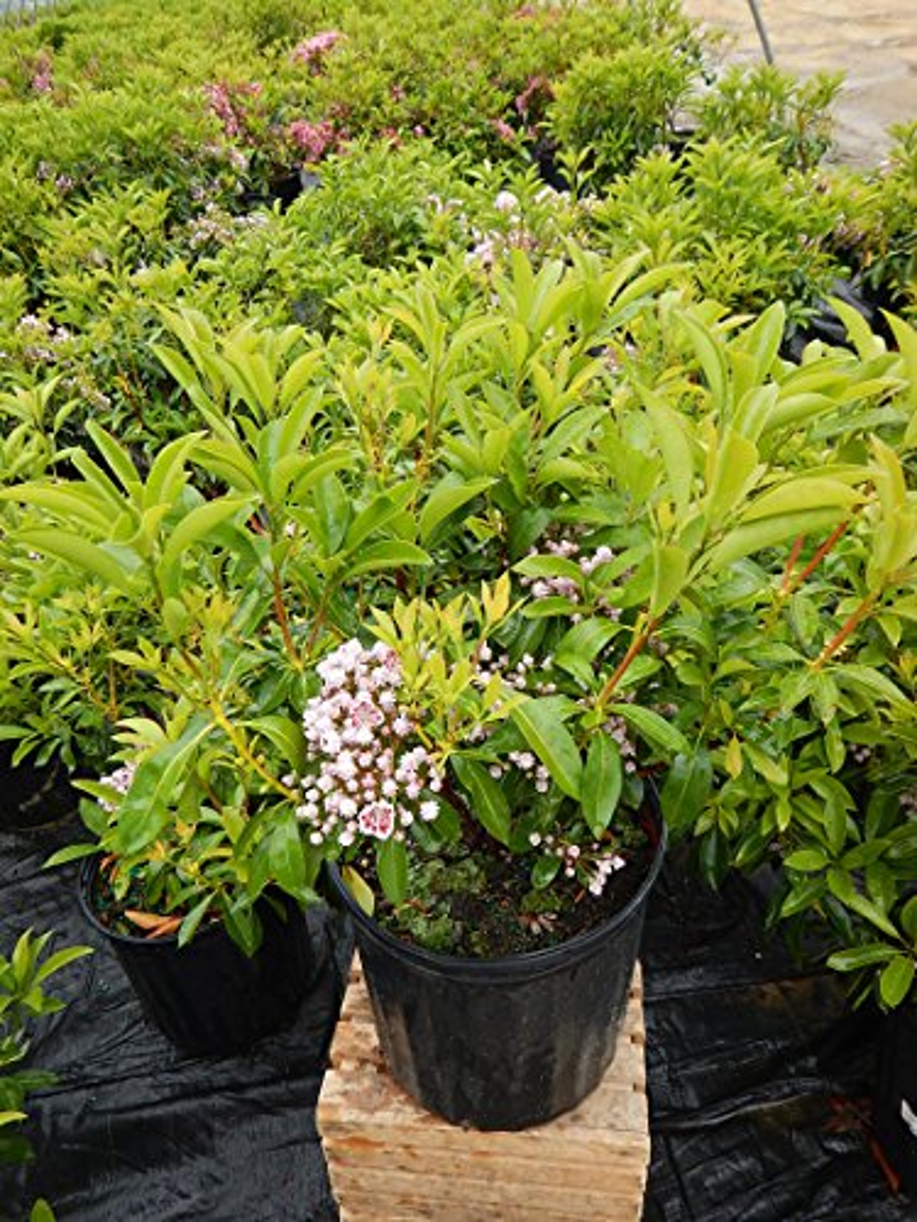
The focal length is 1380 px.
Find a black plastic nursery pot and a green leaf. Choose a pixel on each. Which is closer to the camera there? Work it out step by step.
Black plastic nursery pot: pixel (504, 1015), depth ≈ 117.4 cm
Green leaf: pixel (769, 536), depth ≈ 97.8 cm
Compare the depths: 97.8 < 117.4
Closer: green leaf
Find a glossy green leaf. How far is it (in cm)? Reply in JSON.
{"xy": [79, 556], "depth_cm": 96.7}
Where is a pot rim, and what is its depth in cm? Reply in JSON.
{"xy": [526, 956], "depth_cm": 111.4}
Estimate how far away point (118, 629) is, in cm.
162.3
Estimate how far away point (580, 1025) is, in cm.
122.0
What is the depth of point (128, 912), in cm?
154.2
